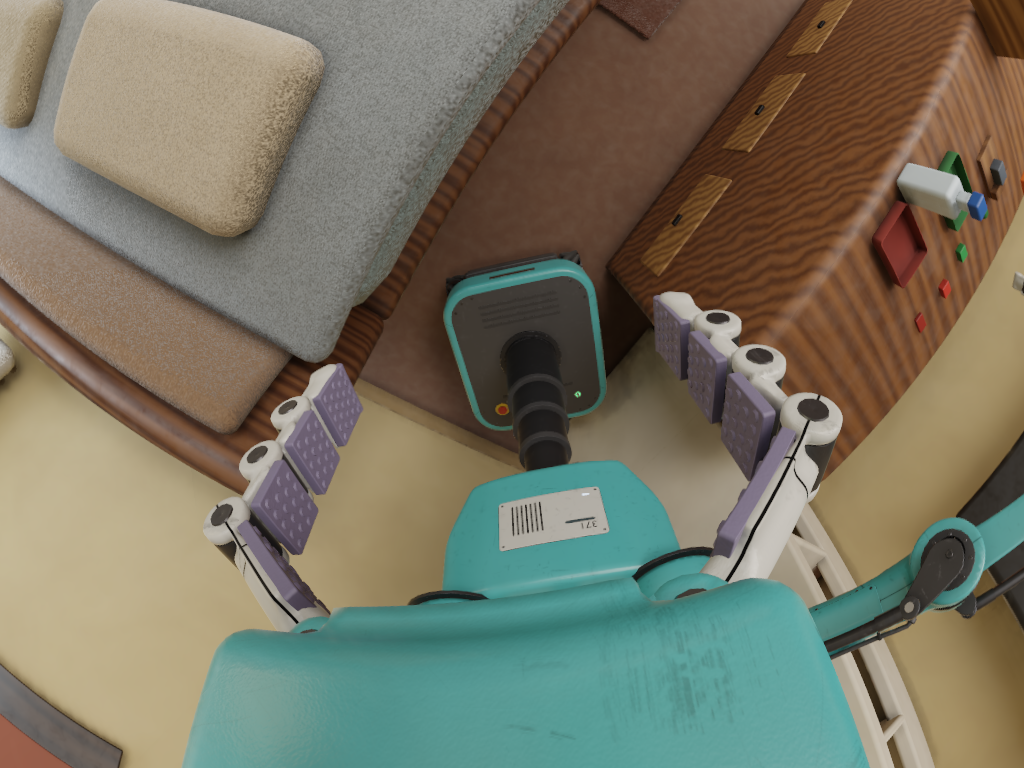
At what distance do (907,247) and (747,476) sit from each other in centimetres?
87.3

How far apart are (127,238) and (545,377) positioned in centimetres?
107.2

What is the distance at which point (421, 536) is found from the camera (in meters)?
1.227

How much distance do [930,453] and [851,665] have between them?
2.454ft

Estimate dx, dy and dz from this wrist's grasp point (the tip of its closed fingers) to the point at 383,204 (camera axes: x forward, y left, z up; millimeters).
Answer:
(456, 203, 280)

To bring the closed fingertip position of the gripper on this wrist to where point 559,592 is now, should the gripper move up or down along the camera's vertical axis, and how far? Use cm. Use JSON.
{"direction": "down", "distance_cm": 3.7}

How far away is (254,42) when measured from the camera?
0.366 meters

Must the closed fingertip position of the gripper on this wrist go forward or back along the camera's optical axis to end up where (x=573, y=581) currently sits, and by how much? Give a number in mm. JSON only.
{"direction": "forward", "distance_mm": 404}

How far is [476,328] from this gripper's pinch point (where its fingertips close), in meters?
1.128

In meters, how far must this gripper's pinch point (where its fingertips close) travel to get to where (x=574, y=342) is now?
1.174

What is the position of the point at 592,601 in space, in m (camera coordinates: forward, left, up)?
(0.045, -0.010, -0.027)

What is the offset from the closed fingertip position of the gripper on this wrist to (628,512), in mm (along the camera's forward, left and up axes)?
(491, -197, -222)

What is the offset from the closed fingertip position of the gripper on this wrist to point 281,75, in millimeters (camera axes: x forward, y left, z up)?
(255, 320, 425)

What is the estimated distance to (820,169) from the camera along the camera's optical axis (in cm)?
60.7

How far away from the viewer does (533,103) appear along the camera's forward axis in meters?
1.097

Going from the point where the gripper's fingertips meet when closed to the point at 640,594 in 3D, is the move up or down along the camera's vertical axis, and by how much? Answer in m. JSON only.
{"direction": "down", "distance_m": 0.037}

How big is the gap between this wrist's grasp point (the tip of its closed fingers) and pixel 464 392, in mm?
1535

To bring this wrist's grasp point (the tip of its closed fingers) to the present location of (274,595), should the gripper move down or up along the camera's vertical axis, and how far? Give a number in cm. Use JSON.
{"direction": "down", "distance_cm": 5.2}

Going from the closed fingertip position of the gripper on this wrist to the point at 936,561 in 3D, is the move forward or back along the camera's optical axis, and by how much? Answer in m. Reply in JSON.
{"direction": "forward", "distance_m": 0.083}

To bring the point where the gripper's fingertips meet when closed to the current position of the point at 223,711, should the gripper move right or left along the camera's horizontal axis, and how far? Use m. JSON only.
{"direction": "left", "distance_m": 0.032}
